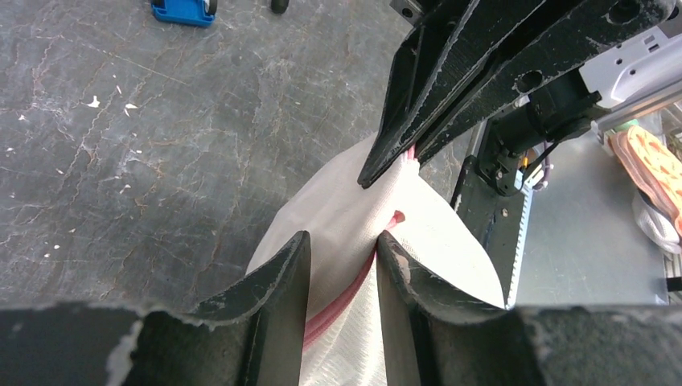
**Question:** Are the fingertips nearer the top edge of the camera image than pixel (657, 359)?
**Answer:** Yes.

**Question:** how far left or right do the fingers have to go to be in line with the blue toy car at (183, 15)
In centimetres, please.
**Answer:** Estimate: 15.3 cm to the left.

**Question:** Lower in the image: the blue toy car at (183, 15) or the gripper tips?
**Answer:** The gripper tips are lower in the image.

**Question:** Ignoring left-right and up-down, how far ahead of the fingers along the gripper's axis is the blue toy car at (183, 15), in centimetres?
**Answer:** 26.5 cm forward.

